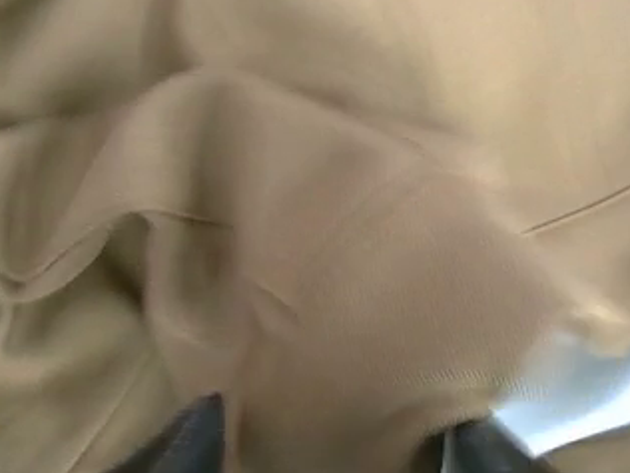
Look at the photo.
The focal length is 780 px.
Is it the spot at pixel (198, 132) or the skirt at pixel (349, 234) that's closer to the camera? The skirt at pixel (349, 234).
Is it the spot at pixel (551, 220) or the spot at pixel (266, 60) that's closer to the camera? The spot at pixel (266, 60).
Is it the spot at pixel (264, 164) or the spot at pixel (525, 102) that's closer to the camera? The spot at pixel (264, 164).
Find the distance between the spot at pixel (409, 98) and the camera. 20.8cm.
